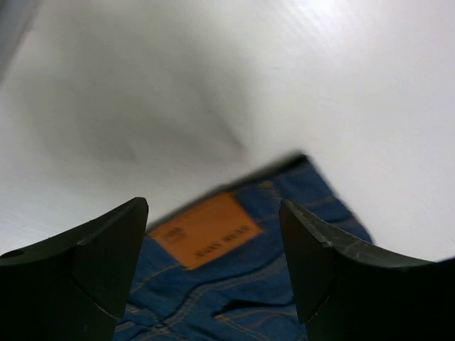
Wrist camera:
Operator: Is the fingertip distance to the denim shorter than 7.2 cm?
A) Yes
B) No
Robot: B
